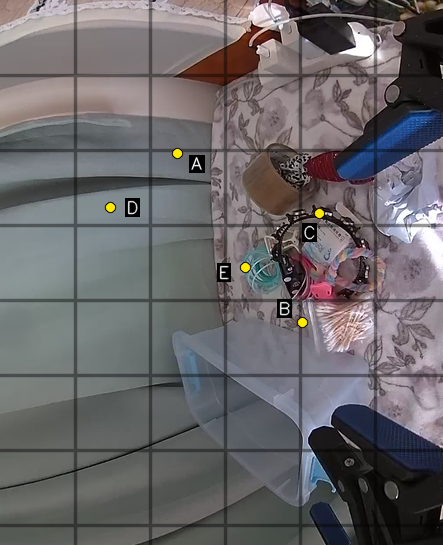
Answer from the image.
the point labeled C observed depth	0.298m
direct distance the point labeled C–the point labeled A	0.299m
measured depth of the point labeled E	0.414m
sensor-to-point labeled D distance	0.390m
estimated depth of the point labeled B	0.416m
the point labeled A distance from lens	0.464m
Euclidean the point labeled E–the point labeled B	0.128m
